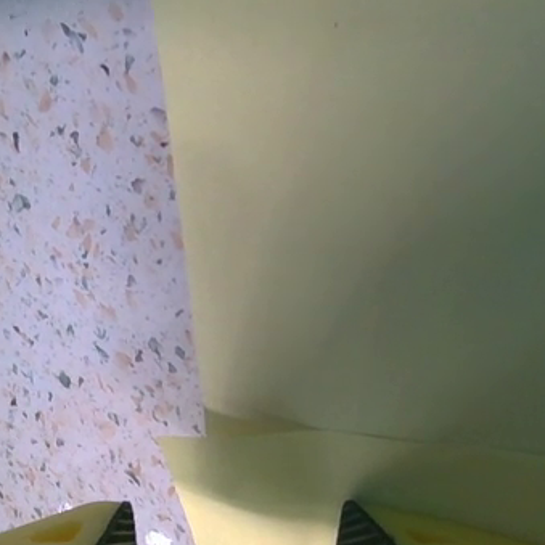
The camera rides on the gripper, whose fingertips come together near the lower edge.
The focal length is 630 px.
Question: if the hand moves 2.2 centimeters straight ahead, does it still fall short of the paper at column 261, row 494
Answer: No.

